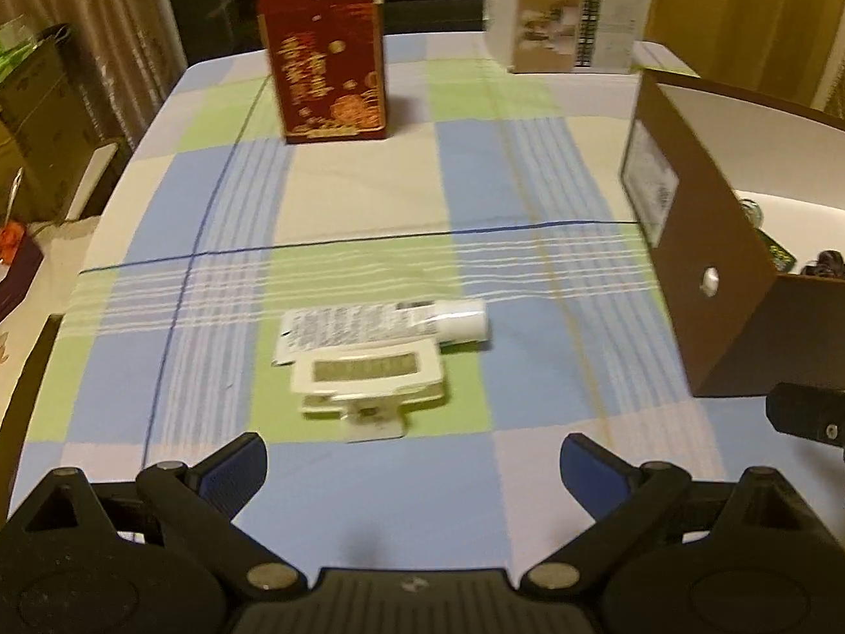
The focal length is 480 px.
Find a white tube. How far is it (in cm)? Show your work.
Pixel: (451, 322)
Edges: (278, 338), (485, 313)
Apparent span = sqrt((485 - 278)^2 + (338 - 313)^2) = 209 px
Actual span ≈ 14.3 cm
Distance from the camera = focal length * actual span / apparent span = 480 * 14.3 / 209 = 32.8 cm
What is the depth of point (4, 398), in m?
0.610
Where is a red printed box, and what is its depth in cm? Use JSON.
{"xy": [319, 31], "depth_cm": 37.5}
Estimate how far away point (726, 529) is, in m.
0.065
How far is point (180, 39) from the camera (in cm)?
151.3
